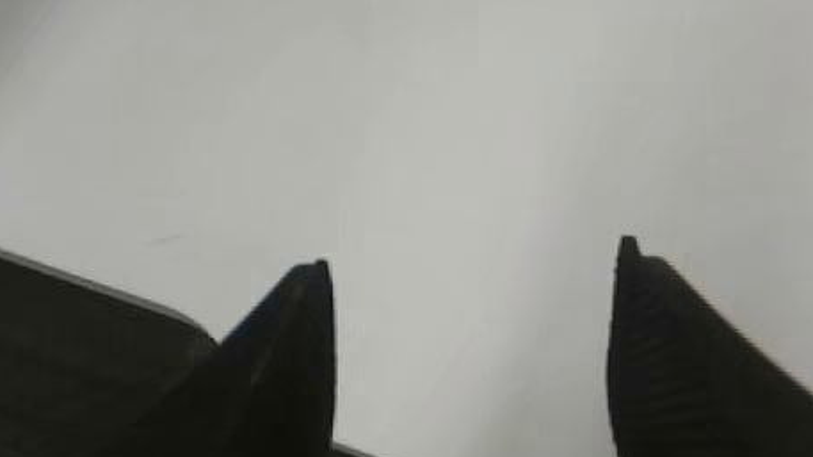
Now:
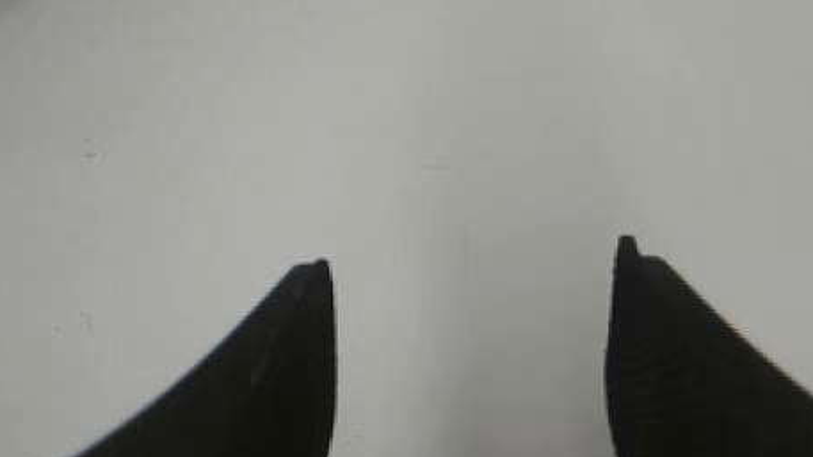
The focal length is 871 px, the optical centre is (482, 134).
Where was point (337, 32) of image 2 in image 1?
out of view
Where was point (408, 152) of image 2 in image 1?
[661, 127]
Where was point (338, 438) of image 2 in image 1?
[517, 387]
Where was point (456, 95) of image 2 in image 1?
[727, 84]
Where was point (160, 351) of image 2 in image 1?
[377, 242]
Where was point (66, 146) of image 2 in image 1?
[343, 20]
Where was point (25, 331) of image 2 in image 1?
[266, 181]
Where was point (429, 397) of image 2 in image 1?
hidden
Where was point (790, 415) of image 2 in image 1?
on the gripper
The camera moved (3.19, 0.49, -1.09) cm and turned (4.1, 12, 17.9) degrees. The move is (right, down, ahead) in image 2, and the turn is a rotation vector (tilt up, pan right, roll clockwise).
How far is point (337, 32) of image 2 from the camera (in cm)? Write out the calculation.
Match in image 1: out of view, so can't triangulate
Depth by eye ≈ 43.4 cm
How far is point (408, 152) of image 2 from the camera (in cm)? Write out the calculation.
Match in image 1: (661, 127)
Lens distortion: small
Corrected for the turn = (661, 127) rotated by (-4.1, -12, -17.9) degrees = (478, 162)
Parallax in x = 478 - 408 = 70 px
Pixels from centre = 478 - 482 = -4 px
Depth = (focal length * move right - pixels from centre * move ahead) / parallax = (871 * 3.19 - (-4) * (-1.09)) / 70 = (2778.49 - 4.36) / 70 = 2774.13 / 70 = 39.6 cm
